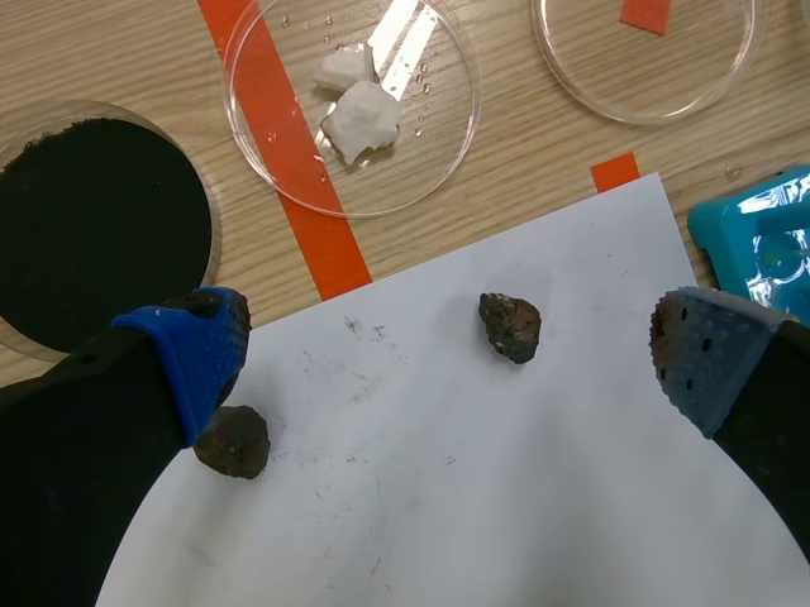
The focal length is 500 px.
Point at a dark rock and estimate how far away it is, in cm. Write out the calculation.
Position in the image: (510, 319)
Edges: (505, 355), (512, 297)
Size in the image = √((512 − 505)² + (355 − 297)²) = 58 px
Physical size ≈ 2.1 cm
Distance from the camera = focal length × physical size ÷ size in the image = 500 × 2.1 ÷ 58 = 18.1 cm
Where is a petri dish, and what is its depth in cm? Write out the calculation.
Position in the image: (418, 38)
Edges: (225, 108), (479, 108)
Size in the image = 479 − 225 = 254 px
Physical size ≈ 9.3 cm
Distance from the camera = focal length × physical size ÷ size in the image = 500 × 9.3 ÷ 254 = 18.3 cm
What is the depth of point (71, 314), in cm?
17.2
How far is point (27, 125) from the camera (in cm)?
17.3
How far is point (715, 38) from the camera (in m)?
0.196
